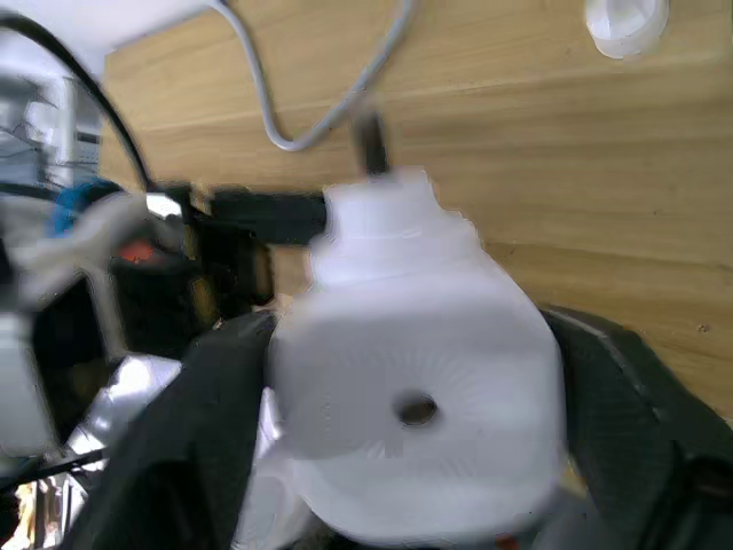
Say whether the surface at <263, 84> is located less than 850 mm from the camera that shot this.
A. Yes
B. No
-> A. Yes
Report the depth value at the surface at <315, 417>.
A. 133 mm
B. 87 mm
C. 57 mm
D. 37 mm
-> B. 87 mm
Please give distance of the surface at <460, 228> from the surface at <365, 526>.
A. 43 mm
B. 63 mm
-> B. 63 mm
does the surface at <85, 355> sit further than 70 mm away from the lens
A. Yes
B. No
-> A. Yes
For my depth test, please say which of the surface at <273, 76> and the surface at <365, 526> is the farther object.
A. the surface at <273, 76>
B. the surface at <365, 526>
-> A. the surface at <273, 76>
